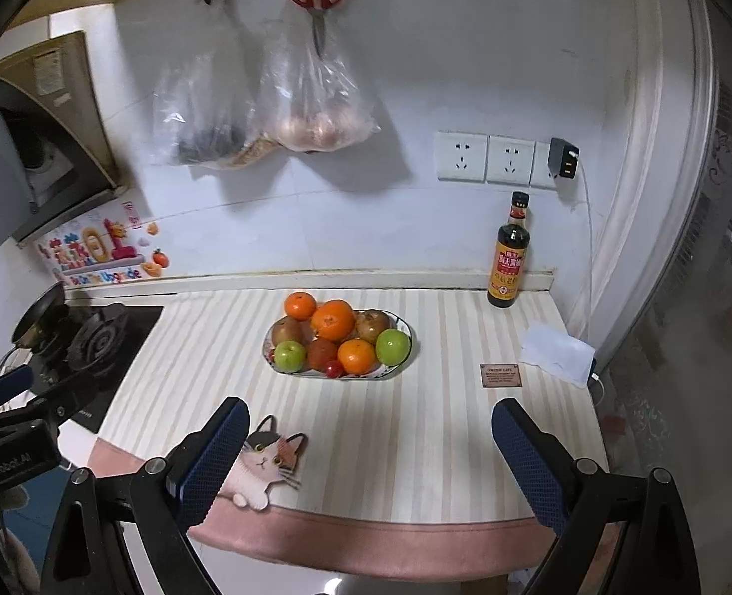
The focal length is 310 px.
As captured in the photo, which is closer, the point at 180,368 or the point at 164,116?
the point at 164,116

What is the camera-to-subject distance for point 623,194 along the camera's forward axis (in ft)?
1.184

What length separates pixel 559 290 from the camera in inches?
25.31

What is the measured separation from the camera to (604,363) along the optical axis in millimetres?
542

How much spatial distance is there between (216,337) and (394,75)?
619 millimetres

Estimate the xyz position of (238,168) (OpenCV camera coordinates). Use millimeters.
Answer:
(-229, -235, 491)

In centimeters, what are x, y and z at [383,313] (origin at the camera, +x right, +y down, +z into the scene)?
(3.2, 2.8, 55.0)

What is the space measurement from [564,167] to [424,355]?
415 millimetres

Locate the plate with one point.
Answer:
(403, 324)

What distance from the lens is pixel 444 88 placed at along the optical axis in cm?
40.1

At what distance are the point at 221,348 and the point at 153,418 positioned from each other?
21.6 centimetres

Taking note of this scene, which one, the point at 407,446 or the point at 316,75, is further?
the point at 407,446

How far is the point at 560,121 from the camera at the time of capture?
39.5 cm

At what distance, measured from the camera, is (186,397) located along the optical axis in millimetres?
512

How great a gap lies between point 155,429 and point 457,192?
72.9cm

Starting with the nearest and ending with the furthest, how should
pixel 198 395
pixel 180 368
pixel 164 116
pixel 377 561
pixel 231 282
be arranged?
pixel 377 561 < pixel 164 116 < pixel 198 395 < pixel 180 368 < pixel 231 282

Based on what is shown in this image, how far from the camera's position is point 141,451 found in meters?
0.417

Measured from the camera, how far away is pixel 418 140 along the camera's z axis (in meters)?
0.473
